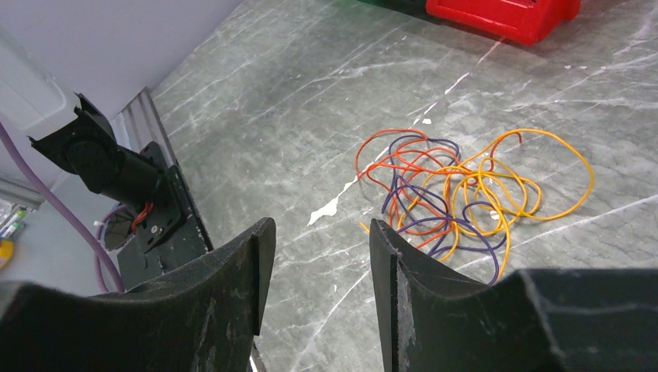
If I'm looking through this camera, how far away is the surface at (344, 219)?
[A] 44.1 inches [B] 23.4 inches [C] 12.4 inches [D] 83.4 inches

C

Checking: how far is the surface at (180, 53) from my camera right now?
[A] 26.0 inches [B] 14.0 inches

A

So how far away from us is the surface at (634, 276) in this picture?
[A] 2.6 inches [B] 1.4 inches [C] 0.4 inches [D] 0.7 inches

B

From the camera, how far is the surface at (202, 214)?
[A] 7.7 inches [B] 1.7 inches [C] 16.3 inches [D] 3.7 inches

C

